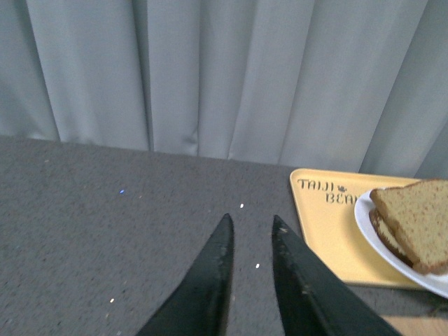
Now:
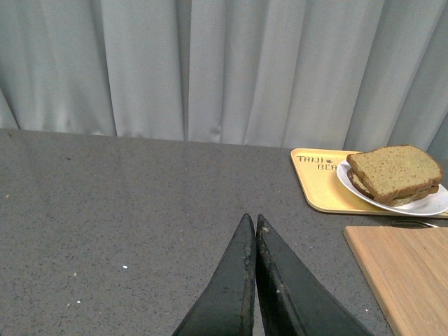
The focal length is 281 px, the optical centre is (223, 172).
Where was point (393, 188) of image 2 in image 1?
[446, 254]
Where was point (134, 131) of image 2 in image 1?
[83, 135]
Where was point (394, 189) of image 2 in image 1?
[446, 256]
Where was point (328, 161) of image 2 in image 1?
[341, 188]
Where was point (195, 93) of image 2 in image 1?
[159, 89]
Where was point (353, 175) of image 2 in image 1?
[379, 221]
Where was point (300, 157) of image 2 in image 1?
[303, 181]
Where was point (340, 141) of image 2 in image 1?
[357, 160]
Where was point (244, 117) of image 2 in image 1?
[228, 123]
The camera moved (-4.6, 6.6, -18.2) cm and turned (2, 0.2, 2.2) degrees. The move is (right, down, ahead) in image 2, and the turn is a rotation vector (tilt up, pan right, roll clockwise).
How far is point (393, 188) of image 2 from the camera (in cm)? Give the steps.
Match in image 1: (446, 254)
Lens distortion: small
With the camera's turn undone = (446, 254) rotated by (-2, -0.2, -2.2) degrees = (450, 256)
Shift in y = 256 - 188 = 68 px
Pixels from centre = 256 - 172 = 84 px
Depth = (focal length * move down - pixels from centre * move ahead) / shift = (281 * 6.6 - 84 * (-18.2)) / 68 = (1854.6 - (-1528.8)) / 68 = 3383.4 / 68 = 49.8 cm
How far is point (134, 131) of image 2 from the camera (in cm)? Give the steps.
Match in image 1: (83, 135)
Lens distortion: small
With the camera's turn undone = (83, 135) rotated by (-2, -0.2, -2.2) degrees = (81, 150)
Shift in x = 81 - 134 = -53 px
Pixels from centre = 81 - 223 = -142 px
Depth = (focal length * move right - pixels from centre * move ahead) / shift = (281 * (-4.6) - (-142) * (-18.2)) / (-53) = (-1292.6 - 2584.4) / (-53) = -3877 / (-53) = 73.2 cm
